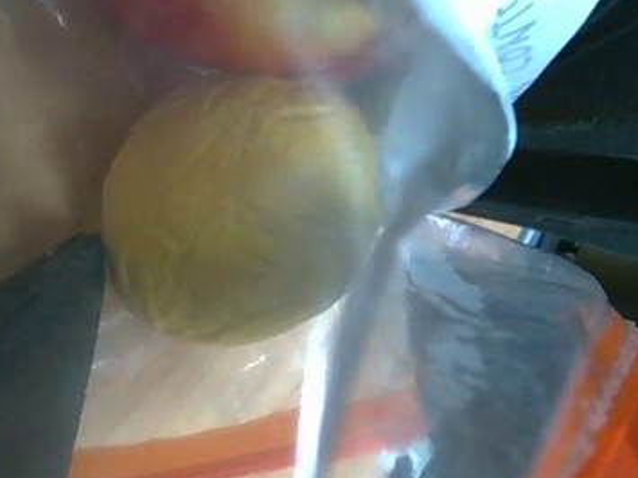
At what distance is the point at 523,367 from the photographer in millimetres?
91

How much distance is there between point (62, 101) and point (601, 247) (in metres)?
0.121

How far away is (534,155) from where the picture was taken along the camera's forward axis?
0.157 meters

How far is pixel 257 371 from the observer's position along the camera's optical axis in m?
0.204

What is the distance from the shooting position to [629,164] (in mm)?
151

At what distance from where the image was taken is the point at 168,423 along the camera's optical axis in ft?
0.582

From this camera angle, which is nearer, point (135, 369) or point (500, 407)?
point (500, 407)

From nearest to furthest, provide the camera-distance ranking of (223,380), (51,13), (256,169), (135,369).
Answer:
1. (256,169)
2. (51,13)
3. (135,369)
4. (223,380)

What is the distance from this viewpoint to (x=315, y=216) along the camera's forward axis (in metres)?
0.119

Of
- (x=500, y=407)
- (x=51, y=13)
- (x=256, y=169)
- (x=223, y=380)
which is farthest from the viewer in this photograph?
(x=223, y=380)

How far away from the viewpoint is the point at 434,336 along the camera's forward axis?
0.127m

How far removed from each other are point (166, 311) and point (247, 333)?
0.050 feet

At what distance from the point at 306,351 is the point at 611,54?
0.125 metres

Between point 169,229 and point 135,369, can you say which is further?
point 135,369

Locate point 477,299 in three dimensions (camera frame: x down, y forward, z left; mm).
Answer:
(9, 115, -25)

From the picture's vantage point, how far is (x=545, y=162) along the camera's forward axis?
0.511 feet

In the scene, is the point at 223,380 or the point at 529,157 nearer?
the point at 529,157

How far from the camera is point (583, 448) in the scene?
0.237 feet

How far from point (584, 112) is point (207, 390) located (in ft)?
0.380

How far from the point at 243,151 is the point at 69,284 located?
0.038 m

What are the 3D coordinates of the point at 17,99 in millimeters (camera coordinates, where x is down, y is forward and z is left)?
(-28, 136, 61)

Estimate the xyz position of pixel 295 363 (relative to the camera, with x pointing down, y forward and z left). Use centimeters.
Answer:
(3.7, 21.7, 0.7)

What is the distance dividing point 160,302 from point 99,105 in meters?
0.053
